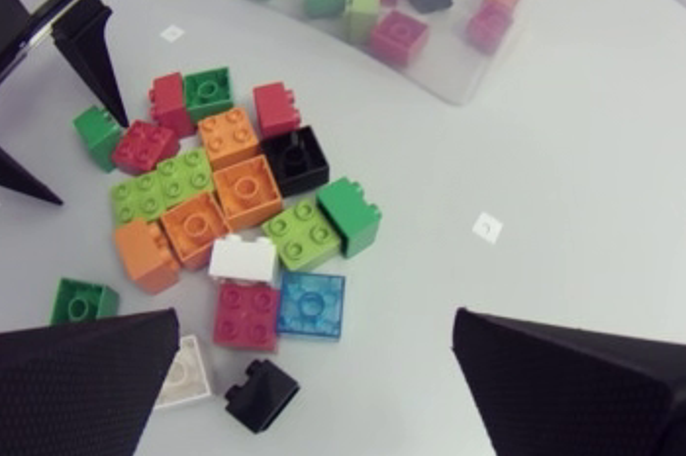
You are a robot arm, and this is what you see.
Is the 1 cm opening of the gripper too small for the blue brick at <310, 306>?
yes
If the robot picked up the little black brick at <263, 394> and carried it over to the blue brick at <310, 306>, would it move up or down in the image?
up
